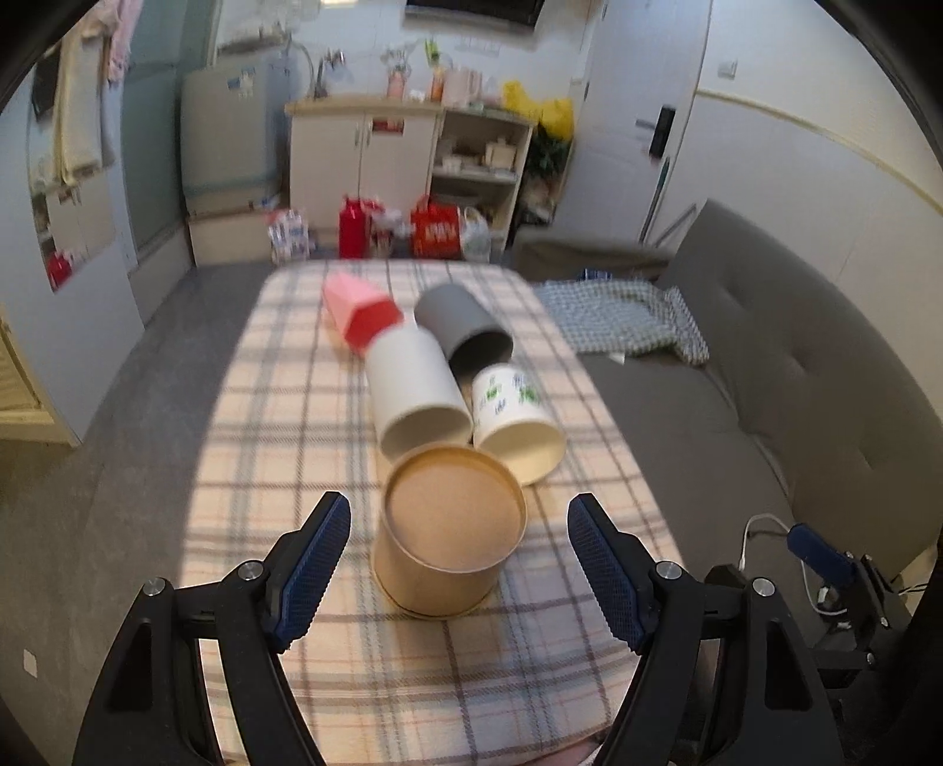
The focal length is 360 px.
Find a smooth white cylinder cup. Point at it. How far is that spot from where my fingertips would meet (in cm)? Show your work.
Where the fingertips would meet: pixel (457, 497), depth ≈ 13.1 cm
Smooth white cylinder cup: pixel (417, 400), depth ≈ 24.3 cm
Ahead = object depth - fingertip depth = 24.3 - 13.1 = 11.2 cm
Right of the fingertips ≈ -2.7 cm
Down from the fingertips ≈ -3.7 cm
Straight-line distance = sqrt(ahead^2 + right^2 + down^2) = sqrt(11.2^2 + (-2.7)^2 + (-3.7)^2) = 12.1 cm
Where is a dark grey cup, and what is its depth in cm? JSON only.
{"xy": [453, 312], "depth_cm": 33.7}
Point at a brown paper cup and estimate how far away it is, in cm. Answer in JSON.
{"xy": [453, 519], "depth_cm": 17.3}
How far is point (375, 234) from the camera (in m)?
1.482
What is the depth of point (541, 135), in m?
1.526
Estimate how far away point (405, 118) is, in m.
1.298
